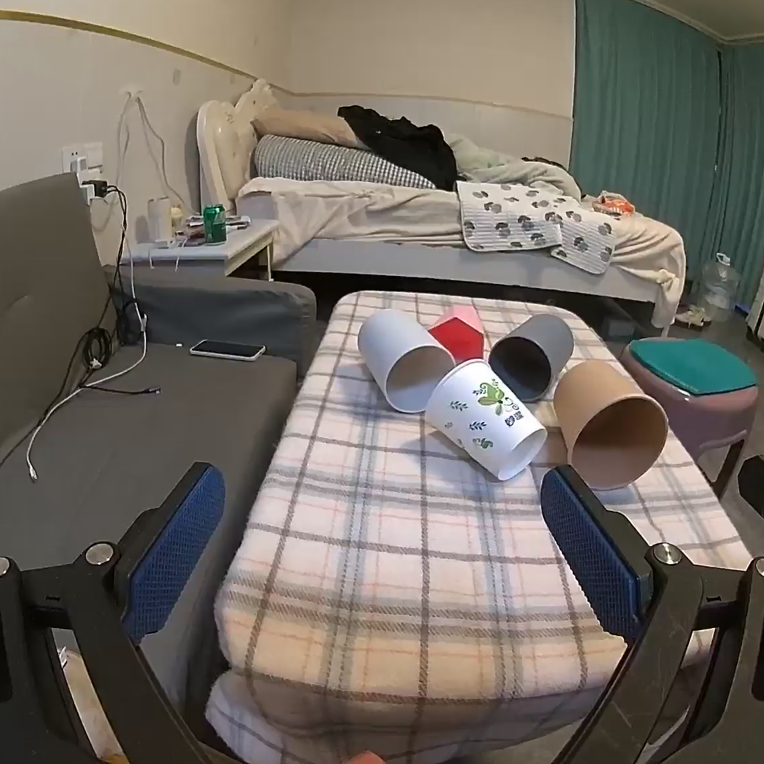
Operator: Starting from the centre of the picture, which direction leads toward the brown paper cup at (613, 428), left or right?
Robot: right
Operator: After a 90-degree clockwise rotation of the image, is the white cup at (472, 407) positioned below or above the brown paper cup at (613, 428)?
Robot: above
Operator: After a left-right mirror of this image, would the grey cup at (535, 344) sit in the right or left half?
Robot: left
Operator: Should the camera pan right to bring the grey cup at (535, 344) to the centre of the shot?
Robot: yes
